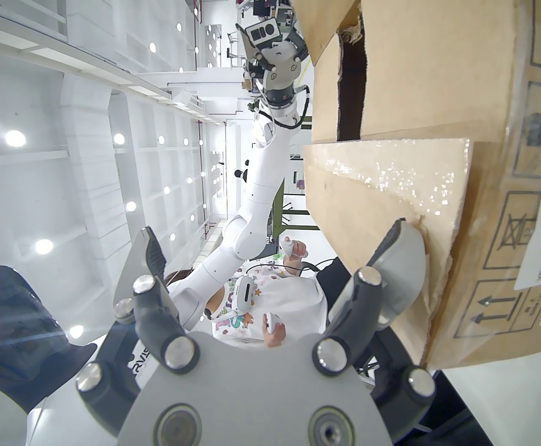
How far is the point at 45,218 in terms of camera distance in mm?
3131

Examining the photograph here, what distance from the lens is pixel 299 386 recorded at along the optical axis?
0.048 m

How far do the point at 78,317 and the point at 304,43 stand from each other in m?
5.027

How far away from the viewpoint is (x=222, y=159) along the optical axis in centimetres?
685.3

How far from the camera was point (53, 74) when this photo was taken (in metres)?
3.129

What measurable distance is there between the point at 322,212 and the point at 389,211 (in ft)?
0.487

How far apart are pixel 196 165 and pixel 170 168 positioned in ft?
4.202

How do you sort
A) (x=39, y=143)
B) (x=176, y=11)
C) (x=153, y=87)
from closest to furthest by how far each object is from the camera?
(x=39, y=143)
(x=153, y=87)
(x=176, y=11)

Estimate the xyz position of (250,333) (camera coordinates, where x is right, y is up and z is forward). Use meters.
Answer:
(-0.042, -0.452, 0.765)

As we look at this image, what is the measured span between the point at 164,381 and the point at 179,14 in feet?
26.113

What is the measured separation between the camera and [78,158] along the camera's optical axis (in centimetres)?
363.6

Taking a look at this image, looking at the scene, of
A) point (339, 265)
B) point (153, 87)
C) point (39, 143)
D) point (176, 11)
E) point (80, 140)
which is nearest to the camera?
point (339, 265)

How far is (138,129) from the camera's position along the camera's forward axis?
4579 millimetres

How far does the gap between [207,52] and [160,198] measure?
187.59 inches

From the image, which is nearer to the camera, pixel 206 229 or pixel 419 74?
pixel 419 74

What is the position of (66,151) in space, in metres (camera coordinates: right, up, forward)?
(-3.551, 1.179, 3.523)

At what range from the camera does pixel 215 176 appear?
7.016 m

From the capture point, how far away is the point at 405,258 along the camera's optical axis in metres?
0.074

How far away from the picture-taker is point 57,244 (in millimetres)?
3282

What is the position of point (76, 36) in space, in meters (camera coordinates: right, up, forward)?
(-3.031, 2.968, 2.960)

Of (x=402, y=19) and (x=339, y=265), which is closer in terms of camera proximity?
(x=402, y=19)

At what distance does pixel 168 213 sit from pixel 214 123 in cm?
333.8

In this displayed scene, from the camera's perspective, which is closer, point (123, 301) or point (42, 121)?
point (123, 301)
